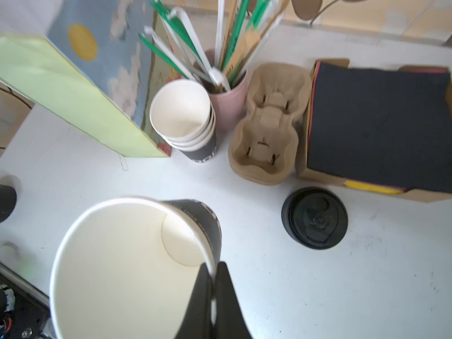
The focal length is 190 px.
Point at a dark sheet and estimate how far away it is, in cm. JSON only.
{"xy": [383, 138], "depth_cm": 30.2}
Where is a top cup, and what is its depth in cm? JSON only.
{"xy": [180, 110], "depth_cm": 28.5}
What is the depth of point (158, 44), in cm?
22.9
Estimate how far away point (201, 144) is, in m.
0.293
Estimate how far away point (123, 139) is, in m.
0.333
